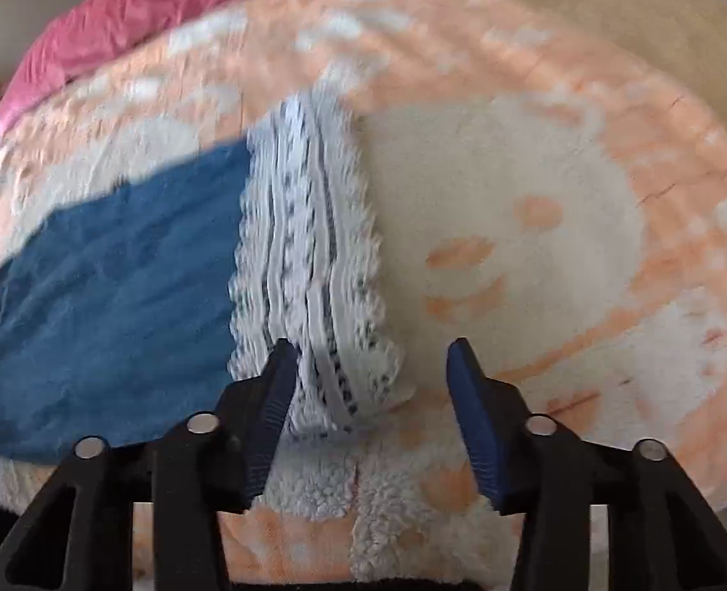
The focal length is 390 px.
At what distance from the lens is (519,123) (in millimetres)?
214

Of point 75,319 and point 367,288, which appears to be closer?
point 367,288

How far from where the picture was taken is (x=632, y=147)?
0.18 metres

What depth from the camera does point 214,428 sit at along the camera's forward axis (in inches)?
2.99

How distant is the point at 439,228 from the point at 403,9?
0.35 metres

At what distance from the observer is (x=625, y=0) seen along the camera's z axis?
0.32 m

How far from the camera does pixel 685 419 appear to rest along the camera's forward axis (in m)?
0.11

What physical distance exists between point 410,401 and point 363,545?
5.9 cm

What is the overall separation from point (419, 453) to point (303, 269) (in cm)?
8.6

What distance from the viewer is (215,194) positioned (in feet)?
0.73

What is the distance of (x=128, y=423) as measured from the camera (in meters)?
0.16

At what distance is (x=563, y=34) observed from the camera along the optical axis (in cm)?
26.9

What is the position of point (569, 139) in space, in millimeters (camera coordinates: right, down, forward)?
(124, -91, 199)

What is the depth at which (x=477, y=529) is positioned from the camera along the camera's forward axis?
120mm

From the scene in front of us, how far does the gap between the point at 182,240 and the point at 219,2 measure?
29.90 inches

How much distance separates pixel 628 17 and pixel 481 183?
36.1 cm

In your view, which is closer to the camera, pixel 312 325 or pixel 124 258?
pixel 312 325

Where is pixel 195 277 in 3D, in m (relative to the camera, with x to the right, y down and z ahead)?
(-0.087, -0.008, 0.191)

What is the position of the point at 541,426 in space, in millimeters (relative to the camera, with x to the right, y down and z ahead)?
(38, 29, 76)

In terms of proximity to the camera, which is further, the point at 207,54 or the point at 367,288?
the point at 207,54

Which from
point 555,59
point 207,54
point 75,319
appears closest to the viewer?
point 75,319

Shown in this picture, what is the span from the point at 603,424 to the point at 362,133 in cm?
21.3

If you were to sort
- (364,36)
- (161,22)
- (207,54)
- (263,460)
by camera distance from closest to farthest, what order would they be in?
(263,460)
(364,36)
(207,54)
(161,22)
